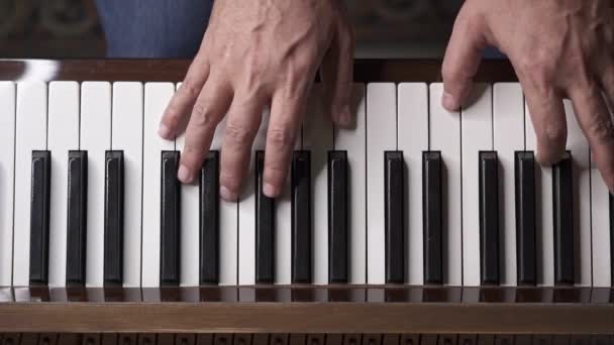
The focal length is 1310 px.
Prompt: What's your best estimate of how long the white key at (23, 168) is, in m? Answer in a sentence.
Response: Taking its longest dimension, the white key at (23, 168) measures about 0.150 meters.

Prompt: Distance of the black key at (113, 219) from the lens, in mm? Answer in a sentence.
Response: In this image, the depth of the black key at (113, 219) is roughly 949 millimeters.

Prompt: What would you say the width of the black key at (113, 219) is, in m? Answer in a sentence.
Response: The real width of the black key at (113, 219) is roughly 0.013 meters.

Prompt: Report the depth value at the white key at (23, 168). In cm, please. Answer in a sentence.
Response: From the viewpoint of this photo, the white key at (23, 168) is 95.8 centimeters away.

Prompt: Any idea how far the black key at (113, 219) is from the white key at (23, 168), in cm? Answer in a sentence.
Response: A string stretched from the black key at (113, 219) to the white key at (23, 168) would measure 7.7 centimeters.

